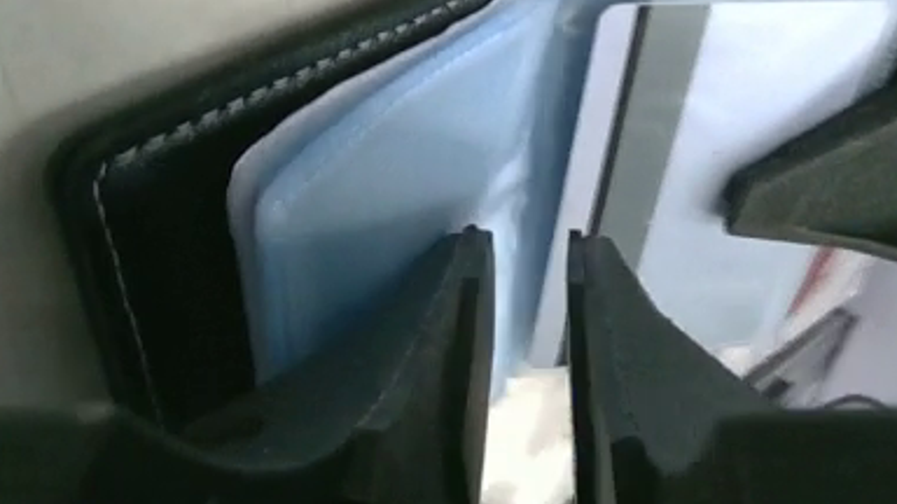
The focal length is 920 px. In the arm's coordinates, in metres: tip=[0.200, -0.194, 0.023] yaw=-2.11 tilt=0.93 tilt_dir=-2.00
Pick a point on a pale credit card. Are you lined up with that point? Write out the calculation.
Pale credit card: pixel (762, 115)
Going straight down, the gripper lands at: (463, 213)
Gap right in the picture ≈ 0.045 m
Gap up in the picture ≈ 0.006 m
Picture right, in the arm's axes = (cos(yaw), sin(yaw)) = (cos(-2.11), sin(-2.11)) = (-0.513, -0.858)
Picture up, in the arm's axes = (-sin(yaw), cos(yaw)) = (0.858, -0.513)
Move = gap right × picture right + gap up × picture up = 0.045 × (-0.513, -0.858) + 0.006 × (0.858, -0.513) = (-0.018, -0.042) m
Target = tip + move = (0.200, -0.194) + (-0.018, -0.042) = (0.182, -0.236) m
Length of the move = √((-0.018)² + (-0.042)²) = 0.046 m
Lined up (within 0.02 m)? 0.046 ≥ 0.02, so no
